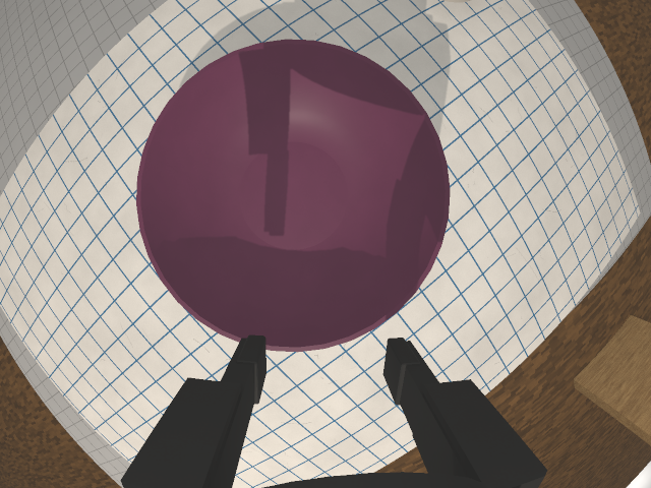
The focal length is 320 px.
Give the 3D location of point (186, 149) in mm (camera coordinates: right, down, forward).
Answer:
(-83, -57, 173)

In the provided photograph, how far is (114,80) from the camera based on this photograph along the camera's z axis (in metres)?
0.186

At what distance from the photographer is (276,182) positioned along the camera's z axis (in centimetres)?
20.2

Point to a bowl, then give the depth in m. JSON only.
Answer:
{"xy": [293, 194], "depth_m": 0.204}

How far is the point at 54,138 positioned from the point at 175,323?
0.625ft

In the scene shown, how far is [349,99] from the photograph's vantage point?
178 mm

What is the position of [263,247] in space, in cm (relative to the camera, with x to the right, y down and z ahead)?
(-4.1, 0.2, 20.7)

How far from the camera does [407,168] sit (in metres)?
0.183

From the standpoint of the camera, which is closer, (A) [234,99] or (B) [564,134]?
(A) [234,99]

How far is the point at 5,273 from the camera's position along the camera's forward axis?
0.197 metres

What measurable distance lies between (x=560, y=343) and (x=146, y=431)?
1639 millimetres

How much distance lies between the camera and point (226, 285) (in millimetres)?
188

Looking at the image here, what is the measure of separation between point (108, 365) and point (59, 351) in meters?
0.061

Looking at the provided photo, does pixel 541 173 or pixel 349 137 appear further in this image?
pixel 541 173

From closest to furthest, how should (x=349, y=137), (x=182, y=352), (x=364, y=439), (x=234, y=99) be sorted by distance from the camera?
(x=234, y=99) < (x=349, y=137) < (x=182, y=352) < (x=364, y=439)

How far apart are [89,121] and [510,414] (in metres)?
1.760

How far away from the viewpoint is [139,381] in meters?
0.219

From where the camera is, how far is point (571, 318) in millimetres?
1166
